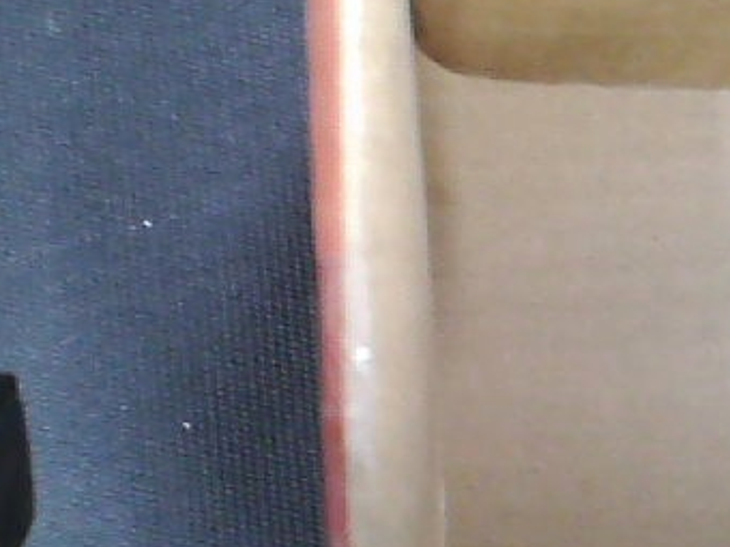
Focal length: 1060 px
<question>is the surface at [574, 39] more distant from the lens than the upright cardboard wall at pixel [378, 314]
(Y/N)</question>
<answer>Y</answer>
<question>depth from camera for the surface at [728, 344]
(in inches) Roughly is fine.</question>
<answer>10 inches</answer>
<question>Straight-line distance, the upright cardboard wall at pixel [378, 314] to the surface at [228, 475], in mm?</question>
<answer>182 millimeters</answer>
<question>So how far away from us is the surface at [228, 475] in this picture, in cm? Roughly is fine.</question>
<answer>26 centimeters</answer>
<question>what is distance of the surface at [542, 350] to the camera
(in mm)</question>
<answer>258 millimeters</answer>
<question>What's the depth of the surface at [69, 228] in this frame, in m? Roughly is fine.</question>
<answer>0.27 meters</answer>
